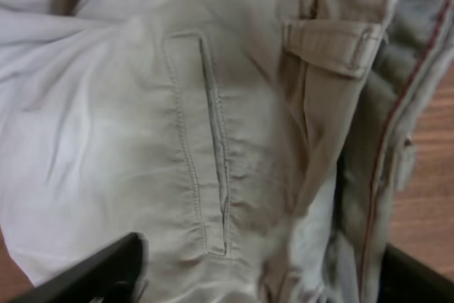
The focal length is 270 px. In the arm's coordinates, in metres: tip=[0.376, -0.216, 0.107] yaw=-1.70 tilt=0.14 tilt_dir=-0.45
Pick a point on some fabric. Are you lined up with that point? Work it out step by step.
Fabric: at (181, 109)
Spot straight below the gripper: (249, 149)
Offset right in the picture ≈ -0.048 m
Offset up in the picture ≈ 0.029 m
Picture right, in the arm's axes = (cos(yaw), sin(yaw)) = (cos(-1.70), sin(-1.70)) = (-0.129, -0.992)
Picture up, in the arm's axes = (-sin(yaw), cos(yaw)) = (0.992, -0.129)
Move = offset right × picture right + offset up × picture up = -0.048 × (-0.129, -0.992) + 0.029 × (0.992, -0.129) = (0.035, 0.044) m
Target = tip + move = (0.376, -0.216) + (0.035, 0.044) = (0.411, -0.172) m
Distance to move = √(0.035² + 0.044²) = 0.056 m
Lined up (within 0.02 m)? 0.056 ≥ 0.02, so no
